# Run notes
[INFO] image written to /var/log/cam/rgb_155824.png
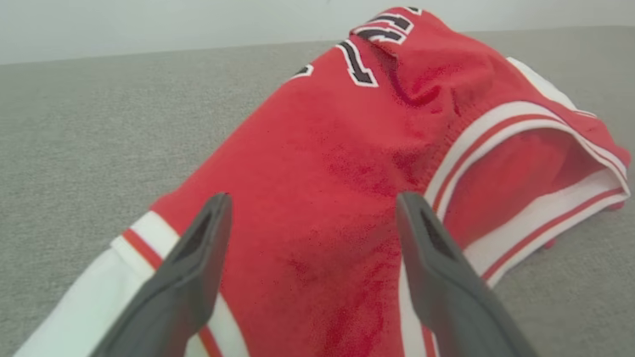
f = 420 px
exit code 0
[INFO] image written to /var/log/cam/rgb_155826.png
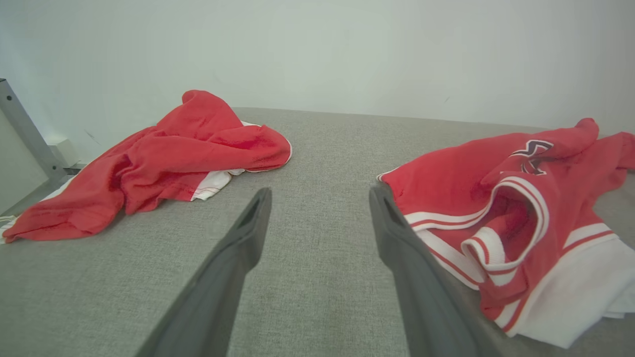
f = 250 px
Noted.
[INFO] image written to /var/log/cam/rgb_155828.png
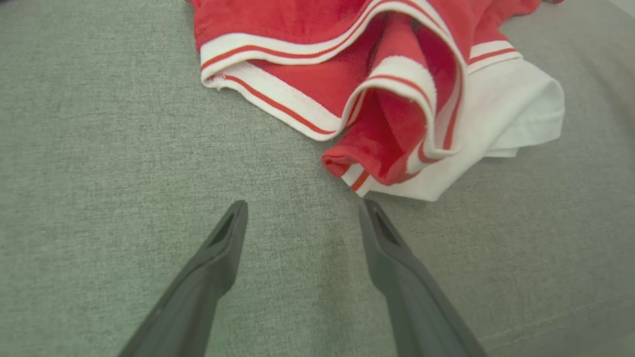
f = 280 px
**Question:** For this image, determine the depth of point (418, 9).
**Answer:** about 4.9 inches

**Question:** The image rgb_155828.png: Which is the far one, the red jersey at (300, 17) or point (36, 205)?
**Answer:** the red jersey at (300, 17)

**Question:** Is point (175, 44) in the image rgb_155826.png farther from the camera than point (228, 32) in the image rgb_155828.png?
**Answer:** yep

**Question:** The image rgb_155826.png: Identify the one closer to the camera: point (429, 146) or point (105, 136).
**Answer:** point (429, 146)

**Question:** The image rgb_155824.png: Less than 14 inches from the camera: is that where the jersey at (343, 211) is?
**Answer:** yep

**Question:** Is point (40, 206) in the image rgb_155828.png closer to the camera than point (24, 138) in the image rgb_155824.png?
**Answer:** yep

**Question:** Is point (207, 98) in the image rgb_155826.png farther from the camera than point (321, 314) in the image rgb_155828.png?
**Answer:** yep

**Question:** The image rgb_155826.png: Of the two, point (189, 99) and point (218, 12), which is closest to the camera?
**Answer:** point (189, 99)

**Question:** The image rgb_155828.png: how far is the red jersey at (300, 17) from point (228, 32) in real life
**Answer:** about 1.9 inches

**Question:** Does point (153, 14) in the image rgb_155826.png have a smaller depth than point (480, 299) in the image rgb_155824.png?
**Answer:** nope

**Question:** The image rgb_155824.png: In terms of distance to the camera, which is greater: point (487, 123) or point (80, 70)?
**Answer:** point (80, 70)

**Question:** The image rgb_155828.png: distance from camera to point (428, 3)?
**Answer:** about 5.0 inches

